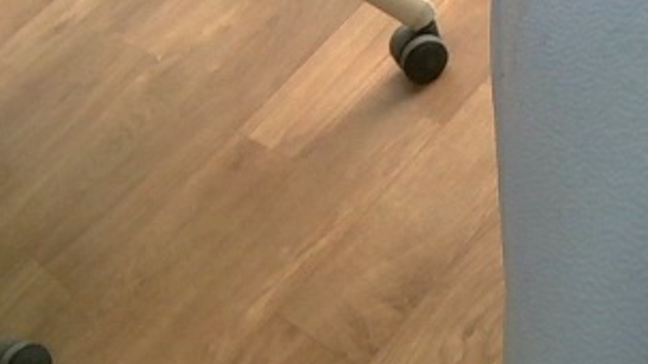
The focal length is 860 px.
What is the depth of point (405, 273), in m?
0.707
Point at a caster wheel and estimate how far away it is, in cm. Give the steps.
Pixel: (420, 54)
Edge pixels: (408, 29), (433, 80)
Size in pixels = sqrt((433 - 408)^2 + (80 - 29)^2) = 57 px
Real size: about 5.5 cm
Depth = focal length * real size / size in pixels = 860 * 5.5 / 57 = 83.0 cm
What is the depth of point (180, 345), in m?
0.752
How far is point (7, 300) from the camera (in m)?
0.873
